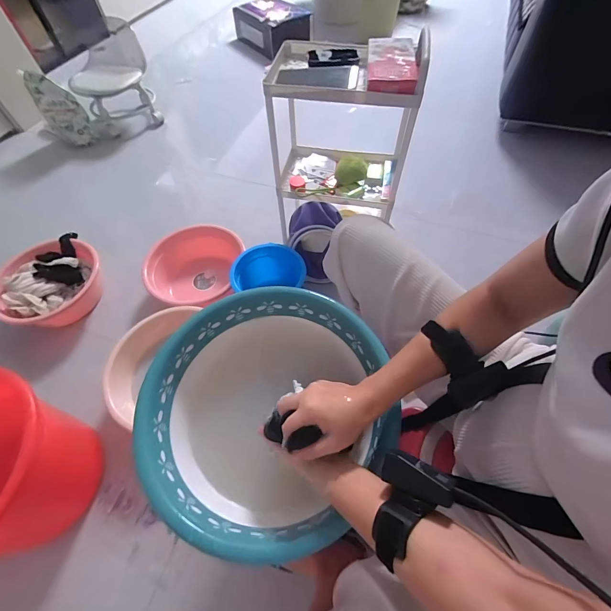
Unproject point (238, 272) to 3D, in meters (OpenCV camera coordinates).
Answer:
(-0.201, -0.098, 0.945)

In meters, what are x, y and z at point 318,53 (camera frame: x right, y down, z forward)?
(0.027, -0.531, 0.666)

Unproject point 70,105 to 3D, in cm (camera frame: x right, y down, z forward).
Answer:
(-101.8, -86.9, 137.3)

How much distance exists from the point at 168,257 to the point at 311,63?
2.180 feet

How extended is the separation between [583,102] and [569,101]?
2.42 inches

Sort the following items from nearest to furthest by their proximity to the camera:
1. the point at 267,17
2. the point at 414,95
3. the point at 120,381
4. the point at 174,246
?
the point at 414,95, the point at 120,381, the point at 174,246, the point at 267,17

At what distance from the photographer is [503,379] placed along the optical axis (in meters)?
0.374

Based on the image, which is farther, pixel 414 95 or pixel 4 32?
pixel 4 32

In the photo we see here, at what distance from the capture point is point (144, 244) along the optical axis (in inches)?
74.93

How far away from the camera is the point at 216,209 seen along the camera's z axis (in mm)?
1374

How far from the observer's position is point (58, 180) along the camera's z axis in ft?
5.023

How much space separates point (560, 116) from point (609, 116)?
203mm

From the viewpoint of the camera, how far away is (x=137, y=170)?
66.05 inches

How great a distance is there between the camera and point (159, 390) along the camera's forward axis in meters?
0.486

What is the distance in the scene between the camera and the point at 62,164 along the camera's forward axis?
1.508 meters

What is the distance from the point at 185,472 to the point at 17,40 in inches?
80.58

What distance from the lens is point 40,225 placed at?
5.074ft

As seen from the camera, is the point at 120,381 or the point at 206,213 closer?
the point at 120,381

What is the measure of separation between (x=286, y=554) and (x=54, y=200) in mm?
1878

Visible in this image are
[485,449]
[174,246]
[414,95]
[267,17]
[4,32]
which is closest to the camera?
[485,449]

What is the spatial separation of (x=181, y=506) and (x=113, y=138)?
172.9 centimetres

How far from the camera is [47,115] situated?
4.587 feet

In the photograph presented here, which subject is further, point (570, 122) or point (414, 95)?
point (570, 122)
